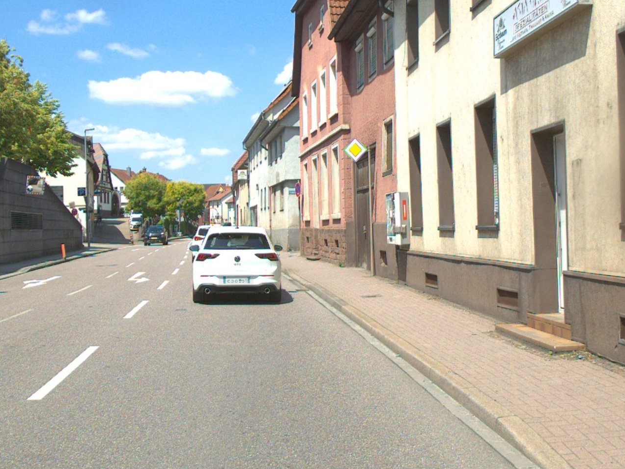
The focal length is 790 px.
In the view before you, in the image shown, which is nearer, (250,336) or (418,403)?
(418,403)

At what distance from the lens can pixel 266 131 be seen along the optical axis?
4817cm

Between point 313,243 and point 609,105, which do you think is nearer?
point 609,105

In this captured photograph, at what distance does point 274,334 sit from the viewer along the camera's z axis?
1107cm

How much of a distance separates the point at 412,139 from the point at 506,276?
558cm

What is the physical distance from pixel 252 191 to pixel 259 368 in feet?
166

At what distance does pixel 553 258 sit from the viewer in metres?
9.46

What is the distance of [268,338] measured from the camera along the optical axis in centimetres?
1060

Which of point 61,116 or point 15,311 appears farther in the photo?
point 61,116

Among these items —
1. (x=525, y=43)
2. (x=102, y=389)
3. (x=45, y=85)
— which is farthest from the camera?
(x=45, y=85)

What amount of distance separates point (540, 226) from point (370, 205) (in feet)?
34.0

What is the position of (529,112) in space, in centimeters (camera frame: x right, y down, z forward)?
(260, -139, 951)

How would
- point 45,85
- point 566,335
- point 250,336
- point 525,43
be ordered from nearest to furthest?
1. point 566,335
2. point 525,43
3. point 250,336
4. point 45,85

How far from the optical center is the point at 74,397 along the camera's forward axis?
23.2 feet

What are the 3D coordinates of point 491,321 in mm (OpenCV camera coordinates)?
(2403, 1114, 10720)

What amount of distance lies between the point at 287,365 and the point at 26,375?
8.96 ft

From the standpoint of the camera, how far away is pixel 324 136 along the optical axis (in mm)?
27520

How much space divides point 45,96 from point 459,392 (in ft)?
169

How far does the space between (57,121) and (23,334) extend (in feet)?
146

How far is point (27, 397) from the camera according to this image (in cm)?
709

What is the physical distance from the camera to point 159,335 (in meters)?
11.0

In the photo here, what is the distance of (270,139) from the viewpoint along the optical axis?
4246cm

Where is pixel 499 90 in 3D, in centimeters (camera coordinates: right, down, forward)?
(248, -182, 1054)
